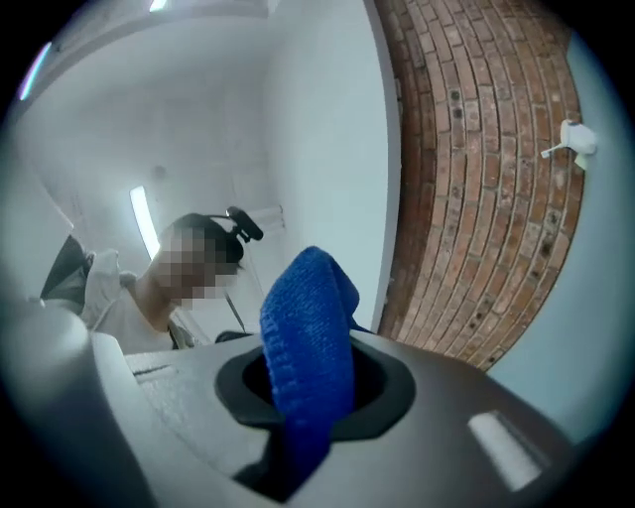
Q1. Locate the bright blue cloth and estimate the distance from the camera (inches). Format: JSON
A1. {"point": [310, 318], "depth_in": 3.0}

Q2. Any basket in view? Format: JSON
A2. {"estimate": false}

